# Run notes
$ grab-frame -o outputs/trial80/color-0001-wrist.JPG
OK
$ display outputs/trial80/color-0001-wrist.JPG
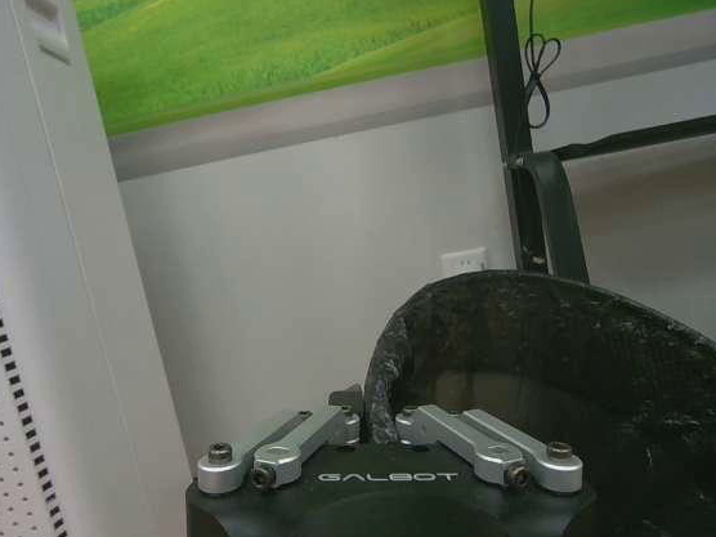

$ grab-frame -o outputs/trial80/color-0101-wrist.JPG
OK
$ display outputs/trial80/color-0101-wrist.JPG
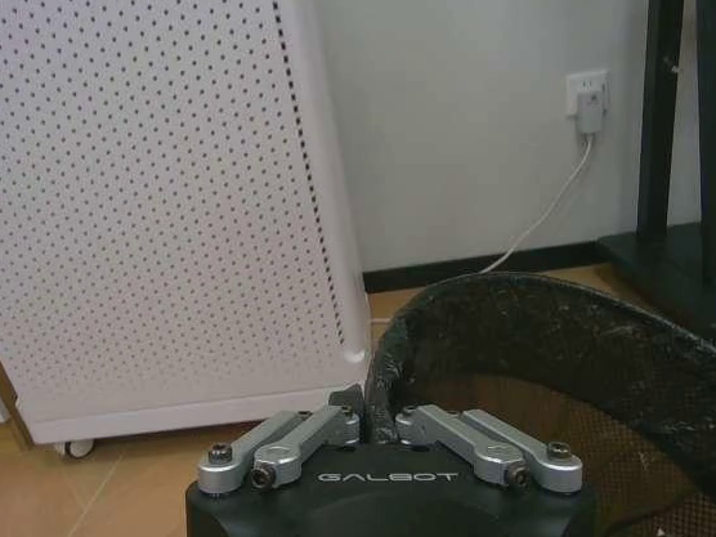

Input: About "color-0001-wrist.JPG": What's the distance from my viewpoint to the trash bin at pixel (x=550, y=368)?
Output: It's roughly 0.293 m from the lens.
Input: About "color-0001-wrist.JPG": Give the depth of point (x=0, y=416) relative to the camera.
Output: It's 0.468 m away.
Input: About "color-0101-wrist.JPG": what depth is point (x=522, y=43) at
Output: It's 1.054 m away.
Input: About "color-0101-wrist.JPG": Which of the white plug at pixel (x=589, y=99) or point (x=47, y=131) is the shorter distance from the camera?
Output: It's point (x=47, y=131).
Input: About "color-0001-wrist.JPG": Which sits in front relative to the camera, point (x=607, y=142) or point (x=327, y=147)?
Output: Point (x=607, y=142), it seems.
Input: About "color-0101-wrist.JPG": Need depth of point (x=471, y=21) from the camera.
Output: Somewhere near 1.042 m.
